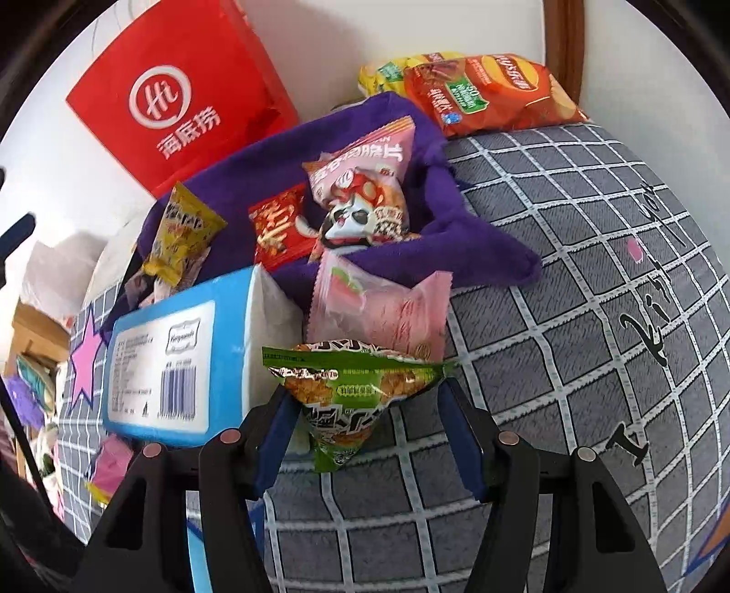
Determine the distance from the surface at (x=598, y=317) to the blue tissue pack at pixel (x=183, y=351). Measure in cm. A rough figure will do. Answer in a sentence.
The blue tissue pack at pixel (x=183, y=351) lies at a distance from the surface at (x=598, y=317) of about 22 centimeters.
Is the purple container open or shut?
Open at the top
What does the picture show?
A black gripper is at a green snack packet, with more snack packets, a purple fabric container and a blue and white pack around it.
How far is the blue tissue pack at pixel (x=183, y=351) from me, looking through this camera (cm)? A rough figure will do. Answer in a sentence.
The estimated depth of the blue tissue pack at pixel (x=183, y=351) from the camera is 11 centimeters.
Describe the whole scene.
A two-fingered black gripper reaches over a grey checked fabric surface and has a green snack packet between its fingers. Behind it are a pink packet, a blue and white pack with a barcode label, and a purple fabric container holding several snack packets. A red bag with white lettering and a large orange-red snack bag sit at the back near a white wall.
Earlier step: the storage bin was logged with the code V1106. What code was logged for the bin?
V1106
